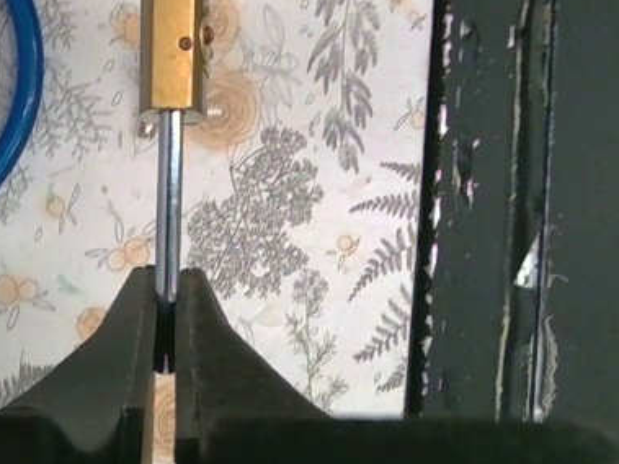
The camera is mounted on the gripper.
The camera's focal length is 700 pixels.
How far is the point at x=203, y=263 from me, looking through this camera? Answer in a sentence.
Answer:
From the lens, the point at x=203, y=263 is about 32.7 cm away.
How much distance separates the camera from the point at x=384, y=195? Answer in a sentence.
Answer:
In camera coordinates, the point at x=384, y=195 has a depth of 36.1 cm.
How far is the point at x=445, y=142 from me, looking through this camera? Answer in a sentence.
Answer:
In this image, the depth of the point at x=445, y=142 is roughly 37.2 cm.
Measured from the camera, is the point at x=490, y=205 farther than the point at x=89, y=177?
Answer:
Yes.
